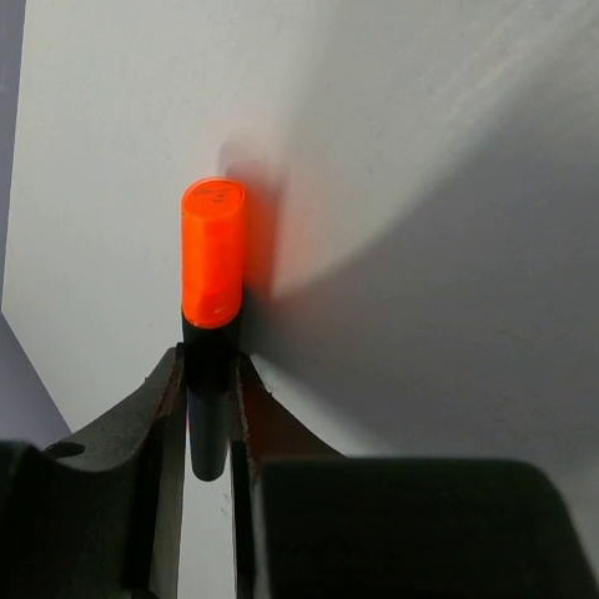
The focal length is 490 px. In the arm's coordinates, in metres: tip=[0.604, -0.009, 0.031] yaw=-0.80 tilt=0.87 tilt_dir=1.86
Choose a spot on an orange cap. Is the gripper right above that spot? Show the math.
Orange cap: pixel (214, 202)
Going straight down, the gripper lands at: (247, 342)
Offset right in the image ≈ 0.006 m (as if seen from straight overhead; perspective puts the point's pixel left of the landing spot)
Offset up in the image ≈ 0.052 m
Image right, in the arm's axes = (cos(yaw), sin(yaw)) = (cos(-0.80), sin(-0.80)) = (0.697, -0.717)
Image up, in the arm's axes = (-sin(yaw), cos(yaw)) = (0.717, 0.697)
Move = offset right × image right + offset up × image up = 0.006 × (0.697, -0.717) + 0.052 × (0.717, 0.697) = (0.041, 0.032) m
Goal = tip + move = (0.604, -0.009) + (0.041, 0.032) = (0.645, 0.023) m
Length of the move = √(0.041² + 0.032²) = 0.052 m
Lined up (within 0.02 m)? 0.052 ≥ 0.02, so no
